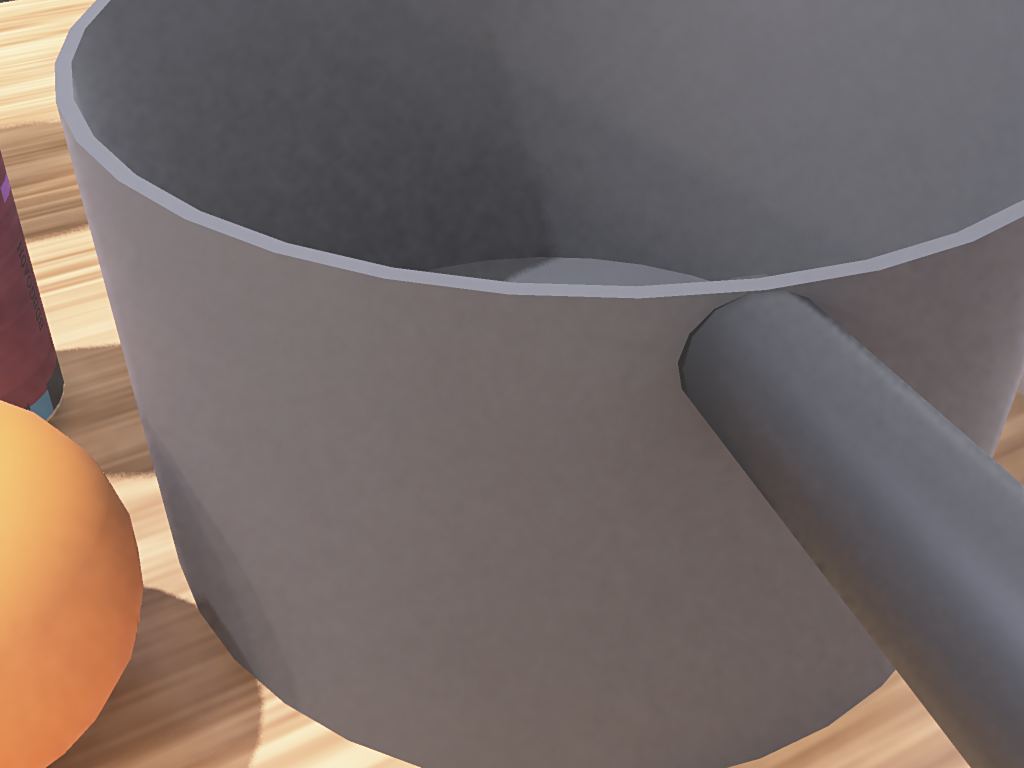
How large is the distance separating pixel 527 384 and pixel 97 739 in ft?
0.431

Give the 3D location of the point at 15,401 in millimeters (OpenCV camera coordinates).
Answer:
(-124, 4, 303)

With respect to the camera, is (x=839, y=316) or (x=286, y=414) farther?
(x=286, y=414)

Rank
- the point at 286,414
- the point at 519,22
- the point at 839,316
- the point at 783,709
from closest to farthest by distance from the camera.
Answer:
the point at 839,316
the point at 286,414
the point at 783,709
the point at 519,22

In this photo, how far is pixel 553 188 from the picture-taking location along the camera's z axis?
14.51 inches

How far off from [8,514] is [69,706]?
0.117 feet

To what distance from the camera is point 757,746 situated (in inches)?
9.29

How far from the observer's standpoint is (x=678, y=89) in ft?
1.126

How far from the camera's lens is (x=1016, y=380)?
0.226m

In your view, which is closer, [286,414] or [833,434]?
[833,434]

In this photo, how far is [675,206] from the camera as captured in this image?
1.194 ft

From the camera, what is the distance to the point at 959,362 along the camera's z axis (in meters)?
0.193

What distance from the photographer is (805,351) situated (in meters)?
0.147

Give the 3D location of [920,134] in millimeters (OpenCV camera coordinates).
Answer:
(100, -61, 297)

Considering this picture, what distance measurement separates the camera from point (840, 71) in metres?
0.313

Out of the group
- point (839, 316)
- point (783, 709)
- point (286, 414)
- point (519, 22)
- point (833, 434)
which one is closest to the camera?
point (833, 434)

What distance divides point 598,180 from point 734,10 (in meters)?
0.066

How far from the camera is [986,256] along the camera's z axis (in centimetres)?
17.9

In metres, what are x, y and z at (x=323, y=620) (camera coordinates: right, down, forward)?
(-0.034, 0.043, 0.221)

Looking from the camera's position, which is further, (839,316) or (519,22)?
(519,22)

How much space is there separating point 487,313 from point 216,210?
0.163 meters

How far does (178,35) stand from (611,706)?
0.585ft

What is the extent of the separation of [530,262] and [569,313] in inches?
8.61
